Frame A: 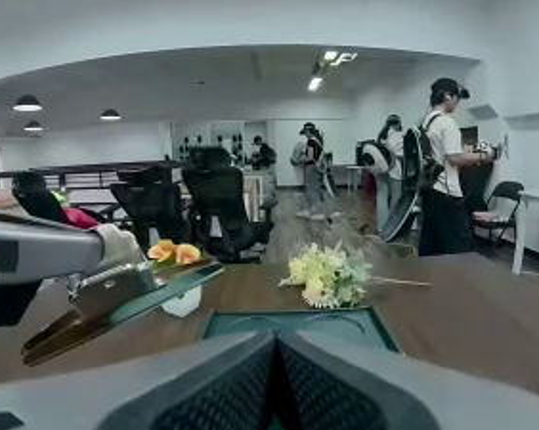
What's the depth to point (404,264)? roughly 0.7 meters
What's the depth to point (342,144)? roughly 4.8 meters
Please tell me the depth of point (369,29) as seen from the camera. roughly 2.3 meters
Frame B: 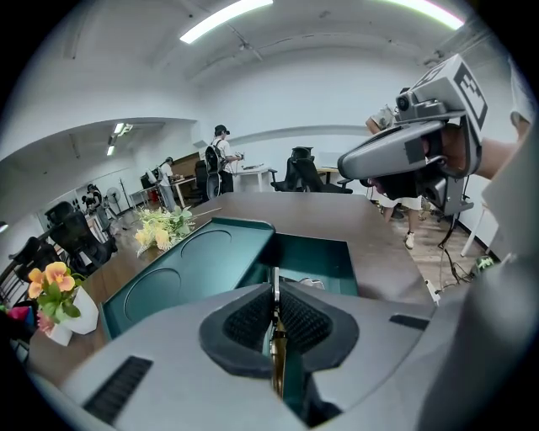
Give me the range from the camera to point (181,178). roughly 3.2 meters
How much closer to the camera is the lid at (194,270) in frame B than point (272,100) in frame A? 4.5 meters
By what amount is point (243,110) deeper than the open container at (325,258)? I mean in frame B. roughly 1.8 meters
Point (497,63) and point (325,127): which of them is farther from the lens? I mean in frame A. point (325,127)
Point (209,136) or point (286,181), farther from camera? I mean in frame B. point (209,136)
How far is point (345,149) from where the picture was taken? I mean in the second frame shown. roughly 1.9 meters
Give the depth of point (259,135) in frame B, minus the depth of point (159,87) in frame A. -1.7 meters
